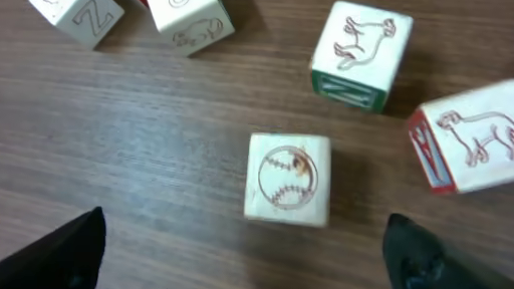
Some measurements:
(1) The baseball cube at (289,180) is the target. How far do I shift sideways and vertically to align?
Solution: Lining up the fingers on the baseball cube at (289,180) means moving them 1.6 centimeters right and 0.1 centimeters up.
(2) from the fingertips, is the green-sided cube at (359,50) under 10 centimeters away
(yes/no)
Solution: Yes
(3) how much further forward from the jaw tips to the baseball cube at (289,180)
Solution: In the pointing direction, the distance still to close between the jaws and the baseball cube at (289,180) is 2.2 centimeters.
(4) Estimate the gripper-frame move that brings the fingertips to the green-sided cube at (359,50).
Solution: Using the gripper's own axes, the move from the fingertips to the green-sided cube at (359,50) is 4.2 centimeters right, 4.1 centimeters up and 4.7 centimeters forward.
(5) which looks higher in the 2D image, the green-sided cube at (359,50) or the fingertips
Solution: The green-sided cube at (359,50) is higher in the 2D image.
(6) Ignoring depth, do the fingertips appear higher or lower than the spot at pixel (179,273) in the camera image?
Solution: In the camera image, the fingertips appear higher than the spot at pixel (179,273).
